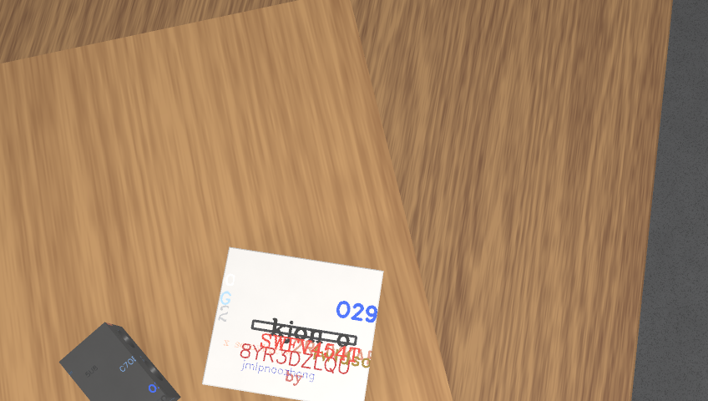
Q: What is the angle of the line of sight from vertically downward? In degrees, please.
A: 14
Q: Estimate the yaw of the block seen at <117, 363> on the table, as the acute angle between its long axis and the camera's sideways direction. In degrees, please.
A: 47
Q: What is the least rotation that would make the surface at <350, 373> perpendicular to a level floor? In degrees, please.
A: 90
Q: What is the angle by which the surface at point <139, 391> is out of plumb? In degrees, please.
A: 90
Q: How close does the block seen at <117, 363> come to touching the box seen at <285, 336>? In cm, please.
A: 2.3
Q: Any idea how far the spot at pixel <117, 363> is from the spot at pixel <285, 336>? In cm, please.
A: 12.1
